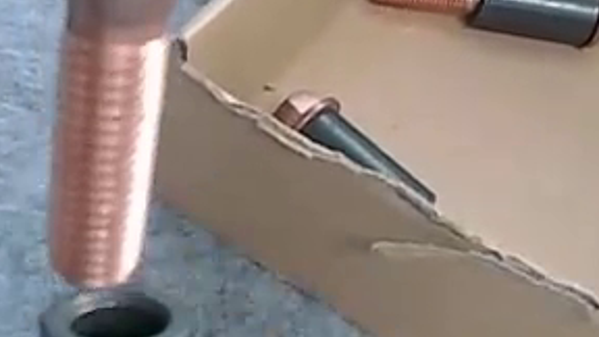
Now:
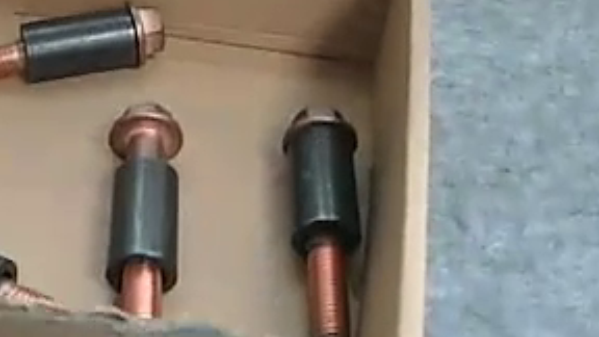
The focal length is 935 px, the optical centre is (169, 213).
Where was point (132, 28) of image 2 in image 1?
[598, 8]
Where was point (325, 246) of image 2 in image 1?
out of view
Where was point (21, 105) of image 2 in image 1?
[451, 45]
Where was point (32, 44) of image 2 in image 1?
out of view
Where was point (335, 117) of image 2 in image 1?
out of view
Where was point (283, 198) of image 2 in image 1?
out of view
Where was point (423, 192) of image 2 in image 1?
out of view
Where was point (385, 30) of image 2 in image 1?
out of view
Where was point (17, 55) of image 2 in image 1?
out of view
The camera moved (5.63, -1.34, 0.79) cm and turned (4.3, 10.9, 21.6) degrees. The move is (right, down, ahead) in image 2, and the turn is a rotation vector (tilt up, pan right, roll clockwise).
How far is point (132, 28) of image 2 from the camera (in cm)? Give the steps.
In image 1: (598, 8)
Lens distortion: small
Without the rotation = (598, 8) rotated by (-4.3, -10.9, -21.6) degrees = (313, -12)
Parallax in x = 313 − 132 = 181 px
Pixels from centre = 313 − 169 = 144 px
Depth = (focal length × move right − pixels from centre × move ahead) / parallax = (935 × 5.63 − 144 × 0.79) / 181 = (5264.05 − 113.76) / 181 = 5150.29 / 181 = 28.5 cm
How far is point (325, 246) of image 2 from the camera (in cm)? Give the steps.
In image 1: out of view, so can't triangulate
Estimated depth ≈ 23.7 cm
